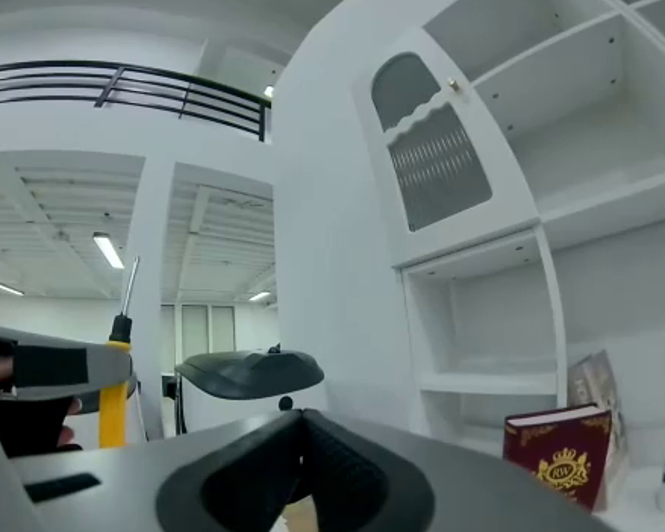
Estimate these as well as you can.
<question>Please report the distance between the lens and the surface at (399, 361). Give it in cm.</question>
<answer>roughly 76.6 centimeters</answer>
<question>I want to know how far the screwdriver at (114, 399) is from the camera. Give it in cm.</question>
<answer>roughly 9.3 centimeters</answer>
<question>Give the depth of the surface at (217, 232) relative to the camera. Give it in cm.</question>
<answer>roughly 292.1 centimeters</answer>
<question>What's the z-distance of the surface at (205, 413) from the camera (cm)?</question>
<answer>roughly 54.0 centimeters</answer>
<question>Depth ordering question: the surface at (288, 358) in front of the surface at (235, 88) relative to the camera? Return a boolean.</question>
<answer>true</answer>
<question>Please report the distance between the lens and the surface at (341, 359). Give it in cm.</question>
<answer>roughly 100.7 centimeters</answer>
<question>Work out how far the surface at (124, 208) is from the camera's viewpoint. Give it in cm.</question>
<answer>roughly 199.1 centimeters</answer>
